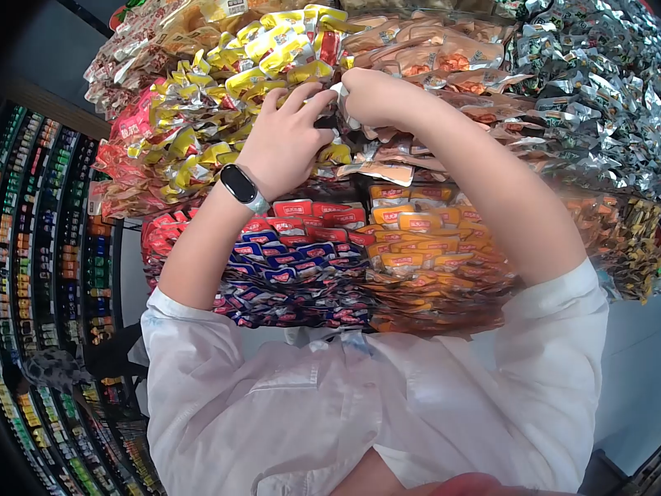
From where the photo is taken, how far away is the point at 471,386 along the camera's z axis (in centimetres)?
18.9

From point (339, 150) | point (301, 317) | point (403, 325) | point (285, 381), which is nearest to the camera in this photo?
point (285, 381)

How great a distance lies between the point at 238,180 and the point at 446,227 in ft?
1.083

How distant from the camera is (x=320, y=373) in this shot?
0.253 m

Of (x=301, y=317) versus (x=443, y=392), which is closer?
(x=443, y=392)

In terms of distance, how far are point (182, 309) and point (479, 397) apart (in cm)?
33.7

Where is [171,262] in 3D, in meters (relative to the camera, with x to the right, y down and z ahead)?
(-0.186, 0.015, 0.255)

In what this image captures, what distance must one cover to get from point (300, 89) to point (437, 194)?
27.0 cm

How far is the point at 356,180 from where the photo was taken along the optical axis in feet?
1.316

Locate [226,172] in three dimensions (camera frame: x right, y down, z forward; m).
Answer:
(-0.100, -0.072, 0.222)

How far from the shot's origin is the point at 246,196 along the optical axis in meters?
0.228

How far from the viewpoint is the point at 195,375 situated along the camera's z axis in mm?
224

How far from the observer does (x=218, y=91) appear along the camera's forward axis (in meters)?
0.299

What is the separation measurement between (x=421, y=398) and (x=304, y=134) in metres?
0.287

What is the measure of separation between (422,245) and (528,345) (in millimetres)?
249

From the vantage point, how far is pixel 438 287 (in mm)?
417

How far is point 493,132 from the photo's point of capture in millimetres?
245

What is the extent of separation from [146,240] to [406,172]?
647mm

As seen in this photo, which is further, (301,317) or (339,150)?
(301,317)

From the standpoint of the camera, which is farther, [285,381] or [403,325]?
[403,325]

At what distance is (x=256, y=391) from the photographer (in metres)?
0.227

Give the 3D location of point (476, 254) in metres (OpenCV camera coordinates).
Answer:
(0.244, 0.010, 0.378)

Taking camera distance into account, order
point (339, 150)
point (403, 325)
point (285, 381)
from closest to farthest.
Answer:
point (285, 381) → point (339, 150) → point (403, 325)
